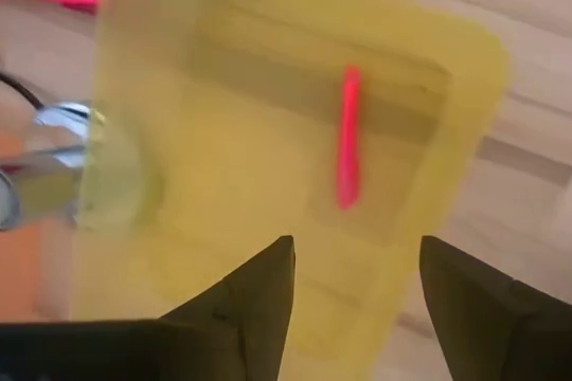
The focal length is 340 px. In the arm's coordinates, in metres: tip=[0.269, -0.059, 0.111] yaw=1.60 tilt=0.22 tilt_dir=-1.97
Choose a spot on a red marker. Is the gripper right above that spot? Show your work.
Red marker: at (347, 158)
Spot straight below the gripper: (379, 173)
Offset right in the image ~ -0.021 m
Offset up in the image ~ 0.010 m
Image right, in the arm's axes = (cos(yaw), sin(yaw)) = (cos(1.60), sin(1.60)) = (-0.029, 1.000)
Image up, in the arm's axes = (-sin(yaw), cos(yaw)) = (-1.000, -0.029)
Move = offset right * image right + offset up * image up = -0.021 * (-0.029, 1.000) + 0.010 * (-1.000, -0.029) = (-0.009, -0.021) m
Target = tip + move = (0.269, -0.059) + (-0.009, -0.021) = (0.260, -0.080) m
Length of the move = sqrt((-0.009)**2 + (-0.021)**2) = 0.023 m
Lined up (within 0.02 m)? 0.023 >= 0.02, so no
